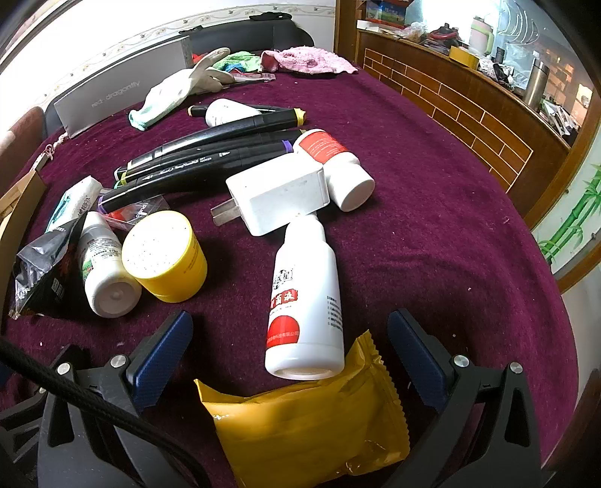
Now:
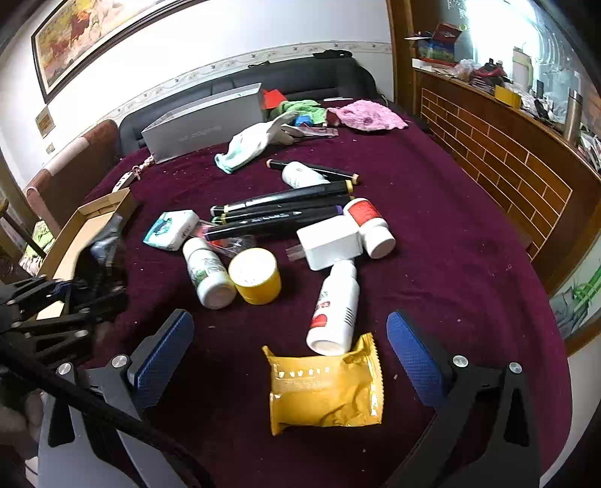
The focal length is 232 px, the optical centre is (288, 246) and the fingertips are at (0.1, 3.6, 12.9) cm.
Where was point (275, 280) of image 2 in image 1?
[195, 261]
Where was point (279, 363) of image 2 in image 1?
[228, 413]
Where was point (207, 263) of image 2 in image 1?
[93, 247]
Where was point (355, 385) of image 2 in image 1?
[365, 423]
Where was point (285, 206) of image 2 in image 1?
[207, 148]
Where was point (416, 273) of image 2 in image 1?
[406, 229]
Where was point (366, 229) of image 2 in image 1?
[330, 168]
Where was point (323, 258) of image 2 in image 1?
[269, 215]
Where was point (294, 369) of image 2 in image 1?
[258, 422]
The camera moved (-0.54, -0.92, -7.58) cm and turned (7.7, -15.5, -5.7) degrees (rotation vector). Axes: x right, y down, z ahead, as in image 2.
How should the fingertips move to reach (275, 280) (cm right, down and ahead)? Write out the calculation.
In image 1: (195, 261)
Lens distortion: too large to triangulate
Estimated depth ~ 18.6 cm
Right of the camera = (x - centre x) * depth / focal length = (275 - 288) * 18.6 / 232 = -1.0 cm
Down from the camera = (y - centre y) * depth / focal length = (280 - 246) * 18.6 / 232 = 2.7 cm
From the fingertips = (right, down, depth) - fingertips = (-1.0, 2.7, 18.6) - (0.1, 3.6, 12.9) = (-1.1, -0.9, 5.7) cm
Would the fingertips close on that exact spot? no
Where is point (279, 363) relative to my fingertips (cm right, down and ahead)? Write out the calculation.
In image 1: (228, 413)
Lens distortion: too large to triangulate
Estimated depth ~ 13.5 cm
Right of the camera ~ -0.6 cm
Down from the camera ~ 7.4 cm
From the fingertips = (right, down, depth) - fingertips = (-0.6, 7.4, 13.5) - (0.1, 3.6, 12.9) = (-0.7, 3.8, 0.6) cm
Would the fingertips close on that exact spot? no
